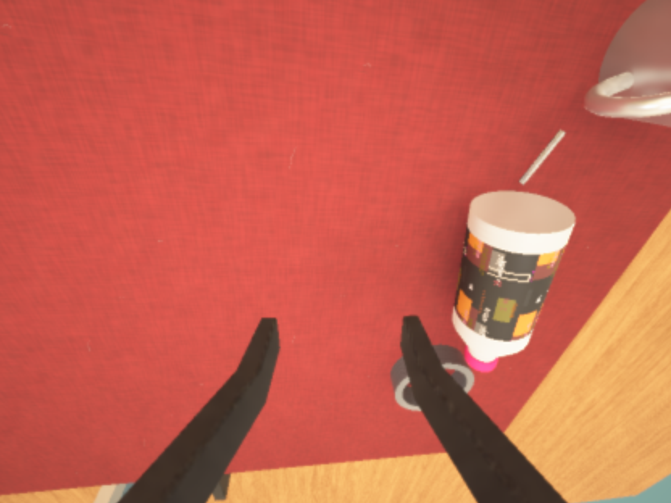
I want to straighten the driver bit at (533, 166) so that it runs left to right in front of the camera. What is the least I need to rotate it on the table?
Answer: 65 degrees.
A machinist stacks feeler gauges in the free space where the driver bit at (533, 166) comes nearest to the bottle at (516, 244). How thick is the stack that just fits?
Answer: 0.2 in.
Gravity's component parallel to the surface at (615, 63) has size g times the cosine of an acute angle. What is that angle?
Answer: 1 degree.
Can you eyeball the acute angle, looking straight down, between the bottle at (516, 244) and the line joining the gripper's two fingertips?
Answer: 85 degrees.
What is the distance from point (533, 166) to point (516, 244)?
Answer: 3.0 in.
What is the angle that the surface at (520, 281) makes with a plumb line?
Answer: 73 degrees.
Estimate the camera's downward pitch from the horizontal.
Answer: 55 degrees.
